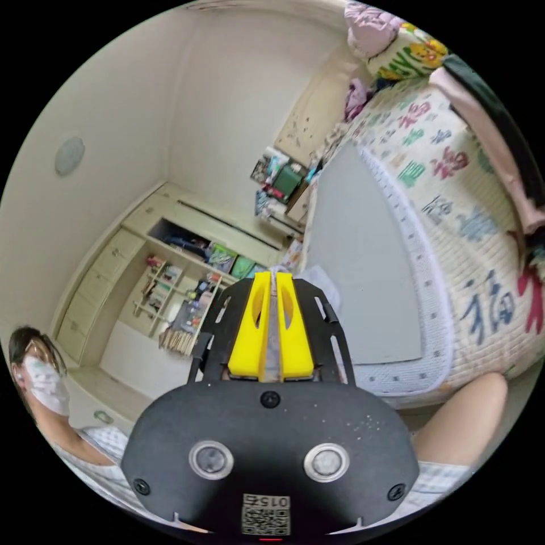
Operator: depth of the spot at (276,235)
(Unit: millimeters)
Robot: About 2923 millimeters
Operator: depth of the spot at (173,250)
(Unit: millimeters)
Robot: About 2118 millimeters
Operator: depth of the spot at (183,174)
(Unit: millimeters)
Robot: About 2272 millimeters
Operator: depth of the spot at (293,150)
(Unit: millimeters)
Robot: About 1653 millimeters
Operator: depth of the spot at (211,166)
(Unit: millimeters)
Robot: About 2134 millimeters
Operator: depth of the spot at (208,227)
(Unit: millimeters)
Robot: About 2461 millimeters
